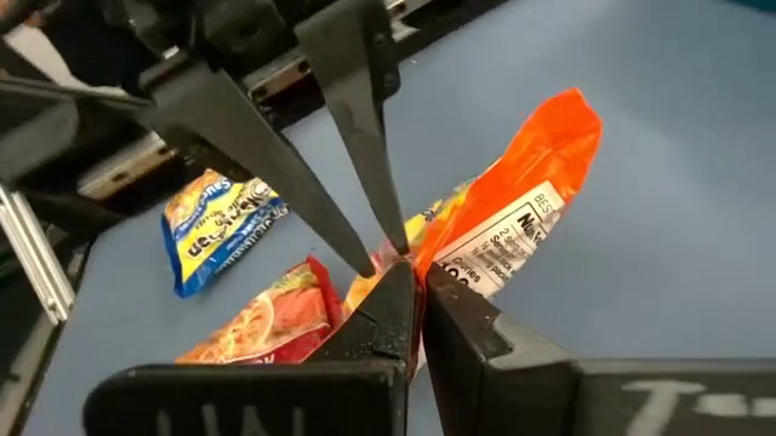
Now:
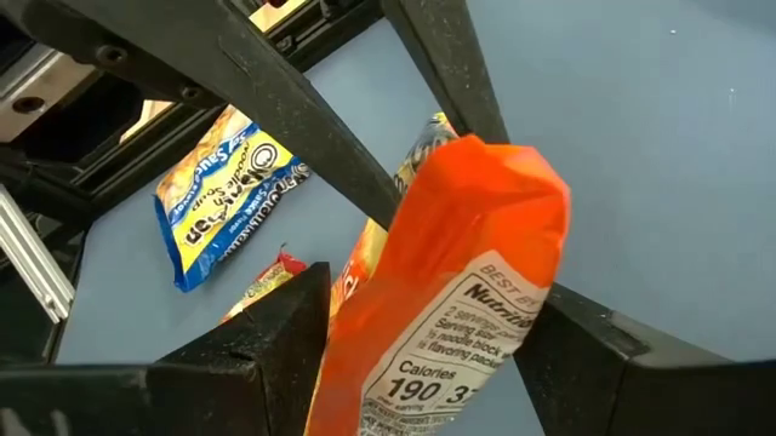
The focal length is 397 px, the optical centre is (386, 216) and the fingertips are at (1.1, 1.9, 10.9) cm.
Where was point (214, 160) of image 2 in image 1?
[218, 187]
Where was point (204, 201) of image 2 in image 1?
[206, 221]
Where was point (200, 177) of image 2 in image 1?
[205, 200]
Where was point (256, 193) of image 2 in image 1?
[252, 217]
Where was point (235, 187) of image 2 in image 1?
[235, 211]
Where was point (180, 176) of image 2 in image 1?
[187, 198]
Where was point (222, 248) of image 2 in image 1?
[218, 263]
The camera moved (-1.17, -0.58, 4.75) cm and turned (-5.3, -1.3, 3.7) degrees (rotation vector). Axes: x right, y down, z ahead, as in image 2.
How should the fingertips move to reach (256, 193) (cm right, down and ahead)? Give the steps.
In image 1: (252, 217)
Lens distortion: small
Corrected for the turn = (252, 217) rotated by (5.3, 1.3, -3.7) degrees = (261, 189)
Parallax in x = 261 - 256 = 5 px, too small to triangulate
Depth by eye ≈ 26.6 cm
Right of the camera = (x - centre x) × depth / focal length = (256 - 386) × 26.6 / 397 = -8.7 cm
Down from the camera = (y - centre y) × depth / focal length = (193 - 216) × 26.6 / 397 = -1.5 cm
Offset = (right, down, depth) - fingertips = (-8.7, -1.5, 26.6) - (1.1, 1.9, 10.9) = (-9.8, -3.4, 15.7) cm
Is that point where the fingertips would close? no
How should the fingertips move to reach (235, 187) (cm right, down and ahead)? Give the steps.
In image 1: (235, 211)
Lens distortion: small
Corrected for the turn = (235, 211) rotated by (5.3, 1.3, -3.7) degrees = (243, 184)
Parallax in x = 243 - 235 = 8 px, too small to triangulate
Depth by eye ≈ 27.1 cm
Right of the camera = (x - centre x) × depth / focal length = (235 - 386) × 27.1 / 397 = -10.3 cm
Down from the camera = (y - centre y) × depth / focal length = (187 - 216) × 27.1 / 397 = -2.0 cm
Offset = (right, down, depth) - fingertips = (-10.3, -2.0, 27.1) - (1.1, 1.9, 10.9) = (-11.4, -3.9, 16.2) cm
Is that point where the fingertips would close? no
